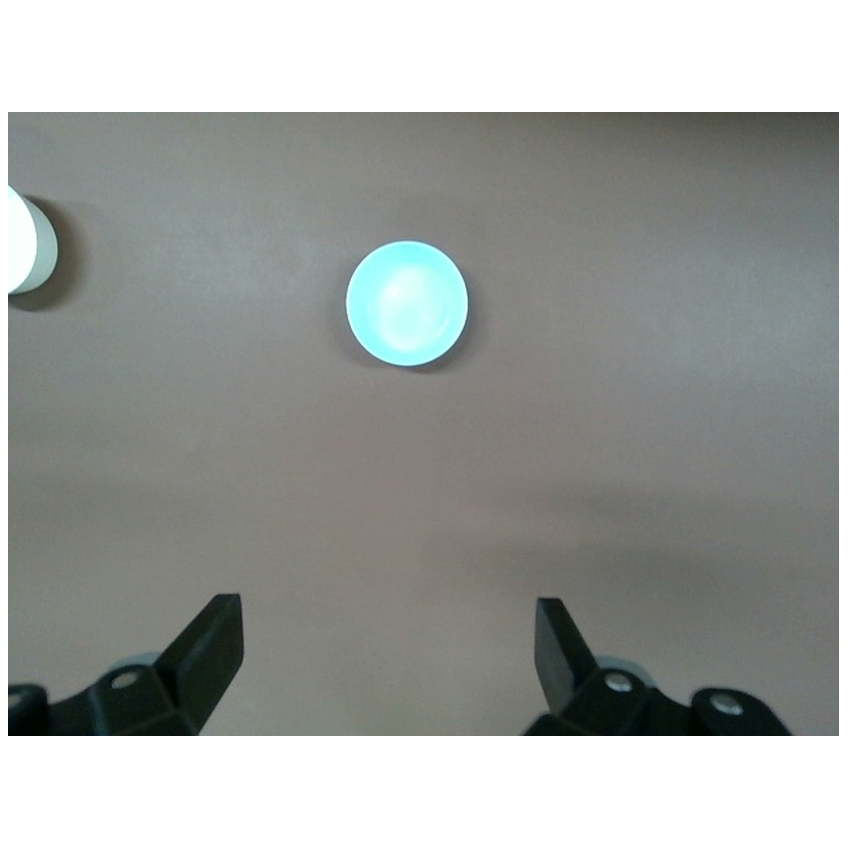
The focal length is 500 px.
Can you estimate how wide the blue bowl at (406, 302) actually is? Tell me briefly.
0.124 meters wide.
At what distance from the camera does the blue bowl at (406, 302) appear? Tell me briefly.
Maybe 0.530 meters.
